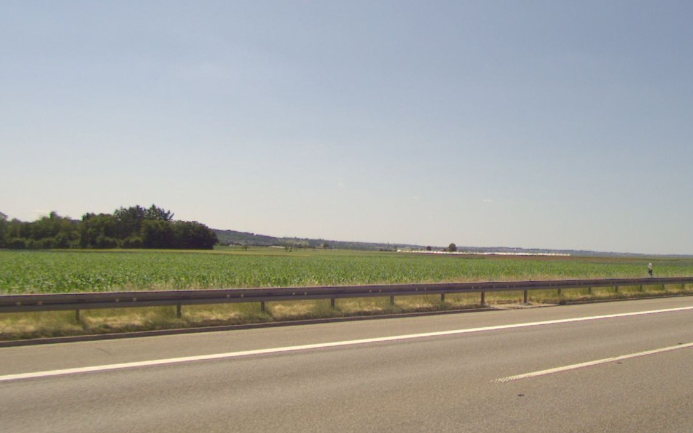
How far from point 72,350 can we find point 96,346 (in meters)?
0.41

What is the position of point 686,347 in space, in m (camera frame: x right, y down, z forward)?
(5.82, 2.15, 9.92)

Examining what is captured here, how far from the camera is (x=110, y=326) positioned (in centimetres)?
1181

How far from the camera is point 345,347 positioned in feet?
33.3

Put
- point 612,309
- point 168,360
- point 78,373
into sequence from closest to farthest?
point 78,373
point 168,360
point 612,309

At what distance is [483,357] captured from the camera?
8999mm

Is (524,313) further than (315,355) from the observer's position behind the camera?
Yes

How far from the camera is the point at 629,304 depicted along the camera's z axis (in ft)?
64.9

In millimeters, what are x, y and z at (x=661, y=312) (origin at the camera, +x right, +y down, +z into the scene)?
(9098, 2630, 16872)

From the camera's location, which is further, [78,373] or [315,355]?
[315,355]

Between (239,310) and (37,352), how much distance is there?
16.1 ft

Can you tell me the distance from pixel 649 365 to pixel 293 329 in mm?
7086

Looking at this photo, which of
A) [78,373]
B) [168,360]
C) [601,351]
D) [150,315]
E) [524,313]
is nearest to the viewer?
[78,373]

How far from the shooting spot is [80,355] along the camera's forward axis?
374 inches

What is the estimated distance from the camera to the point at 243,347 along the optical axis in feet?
33.4

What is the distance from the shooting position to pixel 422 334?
11818 mm

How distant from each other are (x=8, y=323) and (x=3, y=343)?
120 centimetres

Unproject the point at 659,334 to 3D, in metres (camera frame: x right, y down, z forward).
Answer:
(6.38, 2.29, 11.86)

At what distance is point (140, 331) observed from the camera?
11.9 metres

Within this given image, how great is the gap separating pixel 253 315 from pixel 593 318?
27.7ft

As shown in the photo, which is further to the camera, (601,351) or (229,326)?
(229,326)

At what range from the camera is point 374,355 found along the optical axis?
30.2ft

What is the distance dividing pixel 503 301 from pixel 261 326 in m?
9.60
